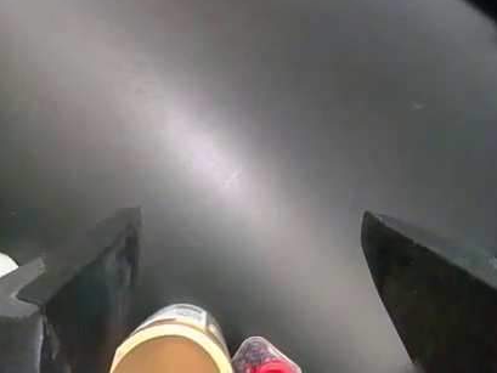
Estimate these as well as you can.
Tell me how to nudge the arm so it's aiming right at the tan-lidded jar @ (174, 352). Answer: 3.1 centimeters to the left, 8.1 centimeters down.
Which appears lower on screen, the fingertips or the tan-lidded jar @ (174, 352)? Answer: The tan-lidded jar @ (174, 352).
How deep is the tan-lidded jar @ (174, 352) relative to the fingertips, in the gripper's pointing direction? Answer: 3.1 centimeters.
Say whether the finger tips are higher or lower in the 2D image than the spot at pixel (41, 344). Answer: Higher.
